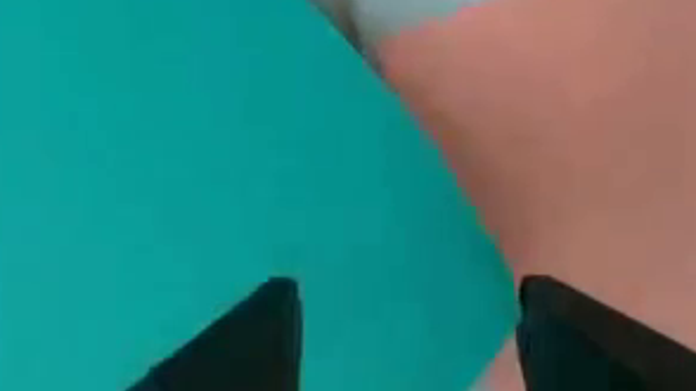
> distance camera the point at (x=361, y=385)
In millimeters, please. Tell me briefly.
Roughly 153 mm from the viewpoint.
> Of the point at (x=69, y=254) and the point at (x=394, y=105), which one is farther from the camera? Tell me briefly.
It would be the point at (x=69, y=254).
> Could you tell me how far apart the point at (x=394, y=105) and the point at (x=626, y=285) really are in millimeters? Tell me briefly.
Straight line: 49 mm.
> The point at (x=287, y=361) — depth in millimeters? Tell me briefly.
87 mm or so.
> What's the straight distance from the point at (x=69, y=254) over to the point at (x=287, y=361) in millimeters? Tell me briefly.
Straight line: 108 mm.
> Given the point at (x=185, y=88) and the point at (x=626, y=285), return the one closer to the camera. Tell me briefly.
Pretty sure it's the point at (x=626, y=285).
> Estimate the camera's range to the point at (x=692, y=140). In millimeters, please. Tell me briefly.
The point at (x=692, y=140) sits about 116 mm away.
